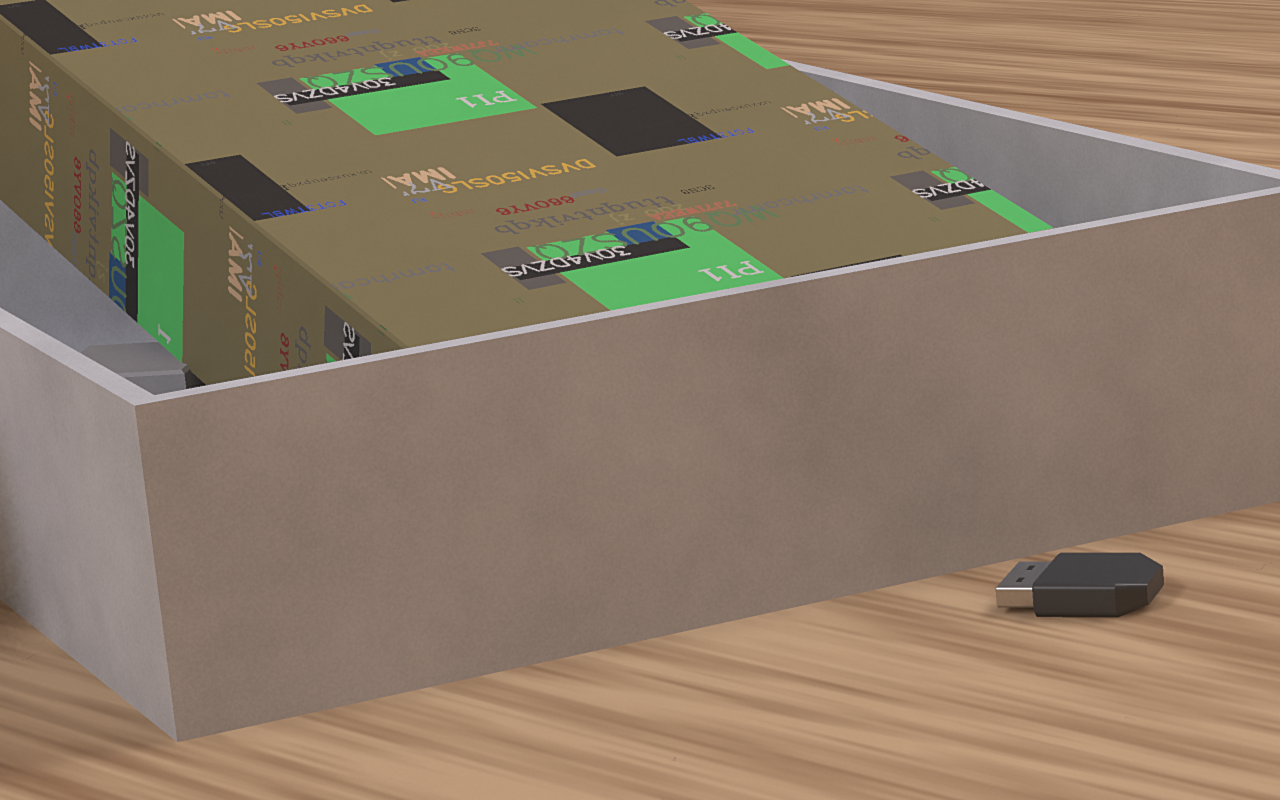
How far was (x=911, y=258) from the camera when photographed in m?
0.952

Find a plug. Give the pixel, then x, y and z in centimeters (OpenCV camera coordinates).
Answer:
(1082, 584), at (9.8, 4.1, 91.9)

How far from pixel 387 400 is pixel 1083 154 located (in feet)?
0.858

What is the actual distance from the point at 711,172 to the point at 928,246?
67 millimetres

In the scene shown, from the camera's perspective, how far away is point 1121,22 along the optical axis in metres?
1.773

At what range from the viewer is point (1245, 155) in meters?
1.445

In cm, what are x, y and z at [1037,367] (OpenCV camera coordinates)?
(9.3, -0.8, 96.7)

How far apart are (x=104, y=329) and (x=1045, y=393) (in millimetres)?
411

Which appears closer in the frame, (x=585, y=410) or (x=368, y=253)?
(x=585, y=410)

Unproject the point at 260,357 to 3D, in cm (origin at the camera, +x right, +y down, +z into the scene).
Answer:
(-9.5, -1.1, 103.9)

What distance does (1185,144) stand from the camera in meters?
1.477

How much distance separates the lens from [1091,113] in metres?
1.559

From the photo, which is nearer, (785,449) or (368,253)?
(785,449)

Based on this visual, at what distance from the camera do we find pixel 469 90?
3.665 ft

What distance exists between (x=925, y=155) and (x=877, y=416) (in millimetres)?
160

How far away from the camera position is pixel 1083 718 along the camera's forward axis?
852 millimetres

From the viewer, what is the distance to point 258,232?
3.369 feet

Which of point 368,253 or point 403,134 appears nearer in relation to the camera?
point 368,253
